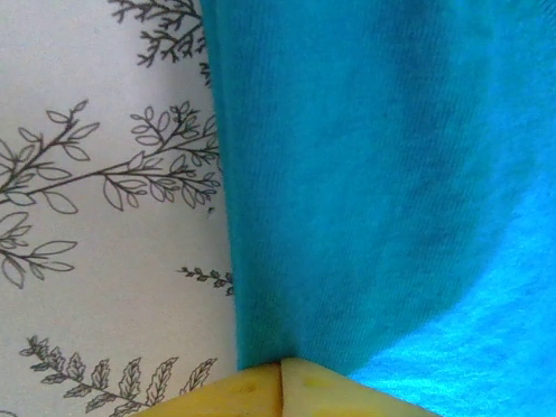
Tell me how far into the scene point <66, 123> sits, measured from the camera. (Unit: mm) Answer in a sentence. From where the picture was taken, point <66, 123> is about 65mm away.
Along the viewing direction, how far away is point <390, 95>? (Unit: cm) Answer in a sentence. The distance between the lens and point <390, 95> is 7.4cm.
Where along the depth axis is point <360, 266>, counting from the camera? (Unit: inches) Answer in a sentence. Point <360, 266> is at a depth of 3.3in.
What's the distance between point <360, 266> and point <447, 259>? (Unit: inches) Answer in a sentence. Between point <360, 266> and point <447, 259>, the distance is 0.7in.
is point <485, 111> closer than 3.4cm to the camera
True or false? False
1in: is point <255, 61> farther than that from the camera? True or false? True
